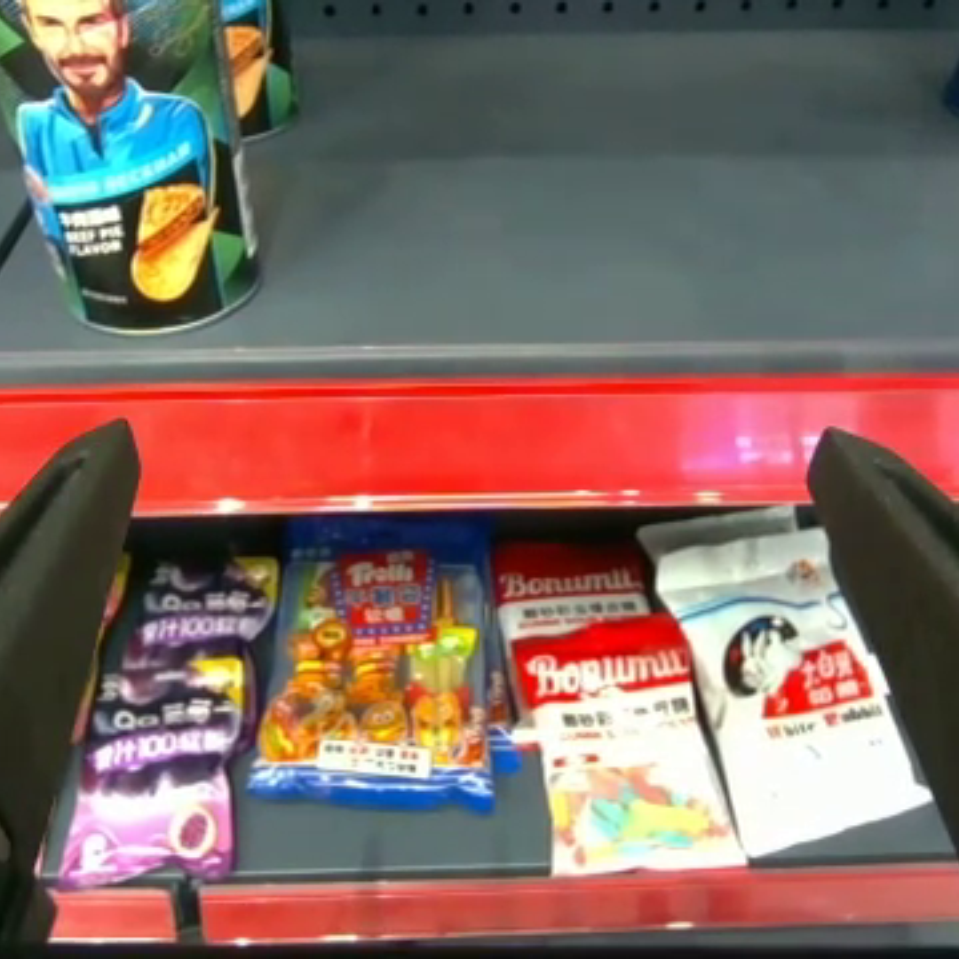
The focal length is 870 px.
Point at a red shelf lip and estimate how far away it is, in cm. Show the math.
Pixel: (661, 440)
Opposite edges: (608, 378), (610, 503)
Span in the image = √((610 - 608)² + (503 - 378)²) = 125 px
Real span ≈ 3.8 cm
Distance = focal length · real span / span in the image = 870 · 3.8 / 125 = 26.4 cm
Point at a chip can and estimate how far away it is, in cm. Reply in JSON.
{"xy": [105, 65], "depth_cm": 21.9}
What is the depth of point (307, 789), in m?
0.577
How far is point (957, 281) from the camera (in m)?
0.294
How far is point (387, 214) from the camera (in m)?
0.329
